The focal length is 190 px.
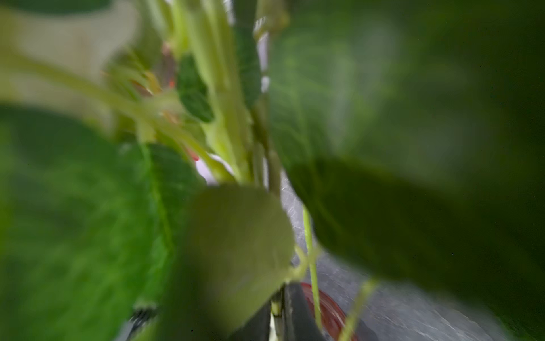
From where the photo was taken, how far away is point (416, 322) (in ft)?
0.863

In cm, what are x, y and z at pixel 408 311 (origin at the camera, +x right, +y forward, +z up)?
(19.5, 27.3, -19.3)

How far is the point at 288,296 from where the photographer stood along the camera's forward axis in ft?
0.244

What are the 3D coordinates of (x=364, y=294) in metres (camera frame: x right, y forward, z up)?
(0.143, 0.298, -0.186)

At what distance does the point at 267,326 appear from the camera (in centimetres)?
7.3

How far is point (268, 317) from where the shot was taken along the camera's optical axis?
7.6cm

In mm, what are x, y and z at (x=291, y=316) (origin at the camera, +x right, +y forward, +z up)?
(7, 65, -48)

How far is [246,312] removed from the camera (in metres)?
0.050

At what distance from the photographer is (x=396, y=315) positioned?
27.7 cm

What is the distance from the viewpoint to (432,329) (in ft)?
0.828

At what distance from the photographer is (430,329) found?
0.831ft

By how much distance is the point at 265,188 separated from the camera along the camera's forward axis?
5.8 centimetres
